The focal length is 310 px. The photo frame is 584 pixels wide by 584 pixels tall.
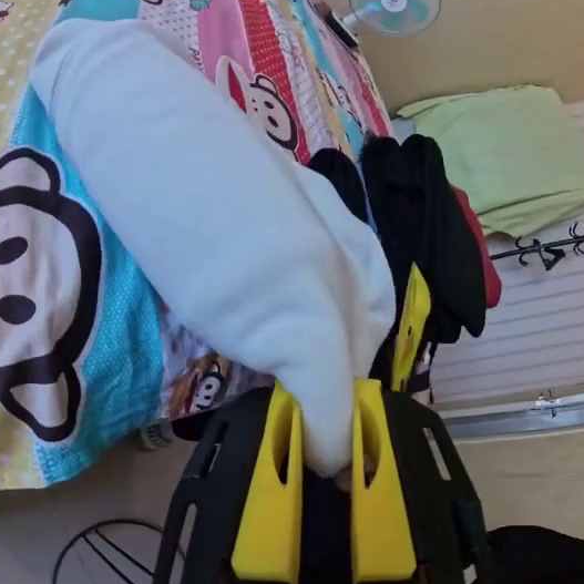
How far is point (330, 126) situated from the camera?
823 millimetres

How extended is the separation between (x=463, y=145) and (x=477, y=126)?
219 millimetres

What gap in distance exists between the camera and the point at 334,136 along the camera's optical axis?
2.679ft

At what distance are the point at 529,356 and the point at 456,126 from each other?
199.3cm

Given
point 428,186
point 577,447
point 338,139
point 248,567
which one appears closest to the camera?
point 248,567

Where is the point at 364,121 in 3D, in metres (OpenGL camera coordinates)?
(0.246, 0.666, -1.121)

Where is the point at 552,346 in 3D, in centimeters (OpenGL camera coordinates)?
(215.2, -30.8, -200.1)

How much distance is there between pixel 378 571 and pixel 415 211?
0.633 metres

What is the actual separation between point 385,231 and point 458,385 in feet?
8.213

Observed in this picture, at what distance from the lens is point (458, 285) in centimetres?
56.9

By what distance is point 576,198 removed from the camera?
1.755 m

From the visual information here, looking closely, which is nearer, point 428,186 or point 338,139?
point 428,186

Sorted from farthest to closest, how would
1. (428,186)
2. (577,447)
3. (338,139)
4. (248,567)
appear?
1. (577,447)
2. (338,139)
3. (428,186)
4. (248,567)

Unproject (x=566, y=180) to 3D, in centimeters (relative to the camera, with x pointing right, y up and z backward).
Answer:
(197.9, 102.8, -176.9)

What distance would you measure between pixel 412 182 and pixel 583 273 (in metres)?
2.479

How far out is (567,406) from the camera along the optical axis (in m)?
1.492

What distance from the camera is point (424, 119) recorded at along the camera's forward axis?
7.547ft

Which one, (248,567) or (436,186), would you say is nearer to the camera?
(248,567)

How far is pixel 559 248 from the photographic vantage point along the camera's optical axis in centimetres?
197.4

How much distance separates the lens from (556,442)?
127.9 centimetres

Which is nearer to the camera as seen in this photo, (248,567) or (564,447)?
(248,567)

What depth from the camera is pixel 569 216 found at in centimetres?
191.6

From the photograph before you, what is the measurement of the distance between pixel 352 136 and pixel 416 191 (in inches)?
18.11
